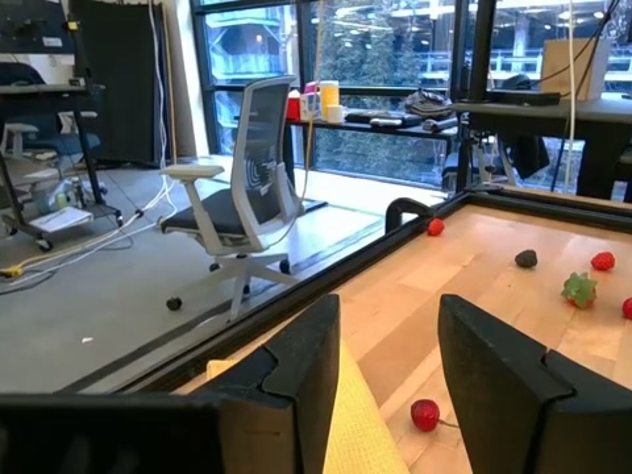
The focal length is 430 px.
Question: If the red berry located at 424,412 were removed, would the number of items to the left of the gripper, from the camera's view, go down?
Answer: No

Question: From the camera's view, which side of the red berry should I push, right or left, to slide it toward the strawberry located at 579,287?
Answer: Left

Question: The strawberry located at 579,287 would fall on which page of a book spread, left or right, if the image is printed mirrored?
Answer: Left

